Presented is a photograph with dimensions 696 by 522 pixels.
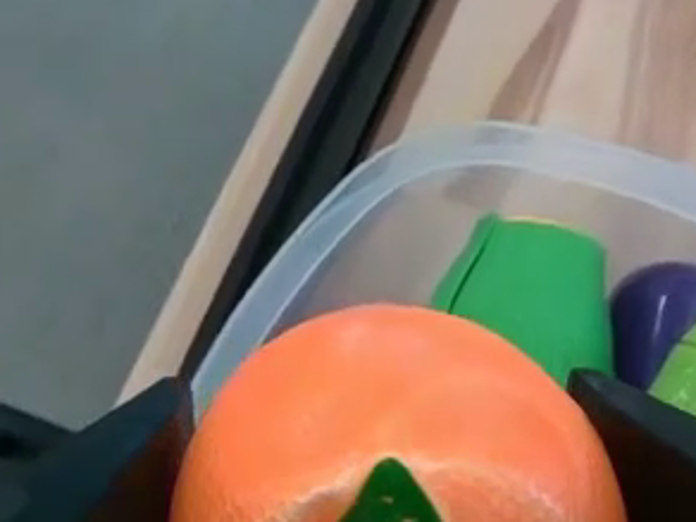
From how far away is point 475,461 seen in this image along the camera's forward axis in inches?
2.97

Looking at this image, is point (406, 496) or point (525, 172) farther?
point (525, 172)

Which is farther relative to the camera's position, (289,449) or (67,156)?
(67,156)

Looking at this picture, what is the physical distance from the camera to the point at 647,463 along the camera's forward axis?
0.09 m

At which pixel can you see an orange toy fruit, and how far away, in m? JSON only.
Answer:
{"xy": [399, 494], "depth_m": 0.074}

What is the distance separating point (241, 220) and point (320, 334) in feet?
0.55

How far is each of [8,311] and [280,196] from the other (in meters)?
1.16

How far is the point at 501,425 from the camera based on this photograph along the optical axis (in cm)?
7.9

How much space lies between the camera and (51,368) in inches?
47.13

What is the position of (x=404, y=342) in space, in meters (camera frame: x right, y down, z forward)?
(0.006, 0.009, 0.087)

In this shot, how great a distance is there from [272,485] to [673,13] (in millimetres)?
240

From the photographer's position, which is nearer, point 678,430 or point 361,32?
point 678,430

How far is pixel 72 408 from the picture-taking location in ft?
3.81

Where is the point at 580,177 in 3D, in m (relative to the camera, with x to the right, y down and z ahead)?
(0.071, -0.026, 0.243)

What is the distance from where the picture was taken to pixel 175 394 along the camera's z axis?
9.9cm

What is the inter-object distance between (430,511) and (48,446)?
1.729 feet

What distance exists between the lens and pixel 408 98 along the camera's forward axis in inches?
10.56

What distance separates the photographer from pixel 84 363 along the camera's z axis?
118.8 cm
